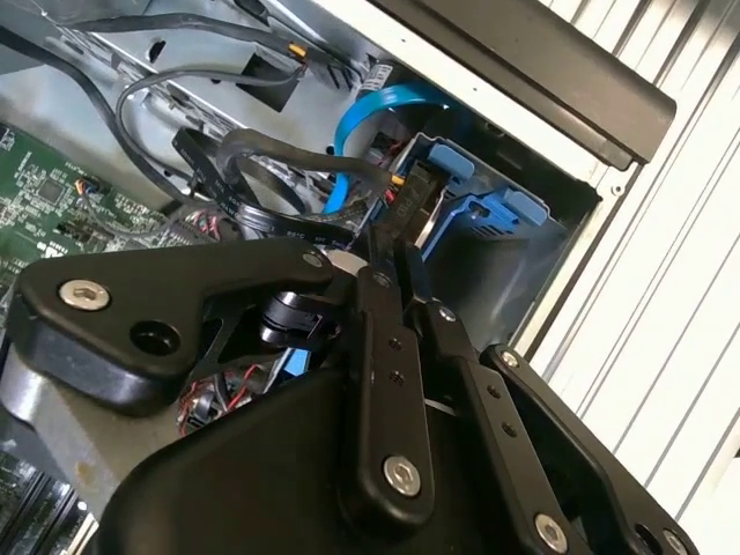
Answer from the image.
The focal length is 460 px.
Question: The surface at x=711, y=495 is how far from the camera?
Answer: 361 mm

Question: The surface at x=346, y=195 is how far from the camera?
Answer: 207 mm

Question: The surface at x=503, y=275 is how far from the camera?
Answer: 212 mm

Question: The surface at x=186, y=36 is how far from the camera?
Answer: 211 mm

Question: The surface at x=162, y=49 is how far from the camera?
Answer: 211 mm

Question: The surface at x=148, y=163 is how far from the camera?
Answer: 301 mm

